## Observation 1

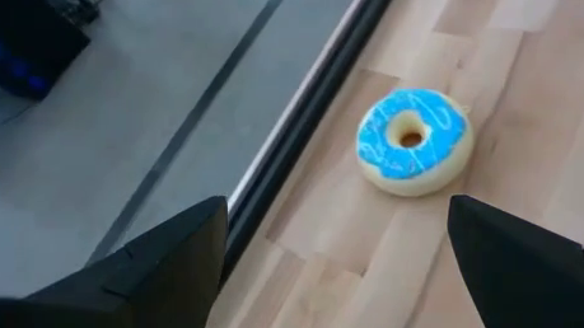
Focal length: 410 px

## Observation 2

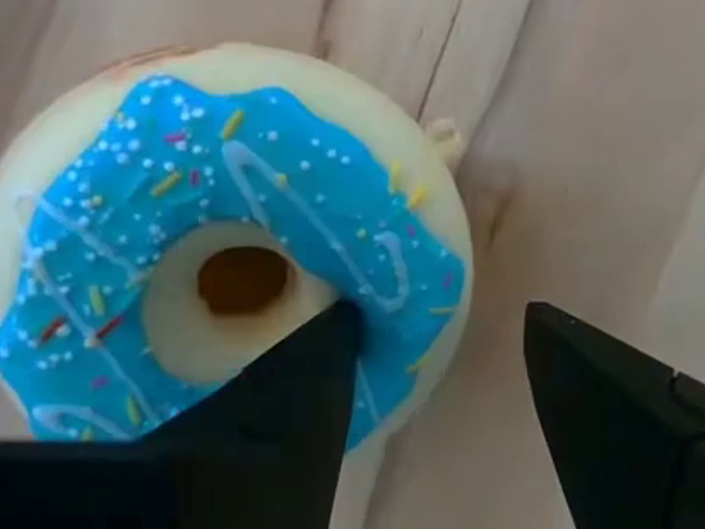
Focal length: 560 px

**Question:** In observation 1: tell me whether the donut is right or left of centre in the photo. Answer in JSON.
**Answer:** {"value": "right"}

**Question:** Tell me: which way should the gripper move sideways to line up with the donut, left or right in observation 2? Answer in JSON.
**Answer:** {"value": "left"}

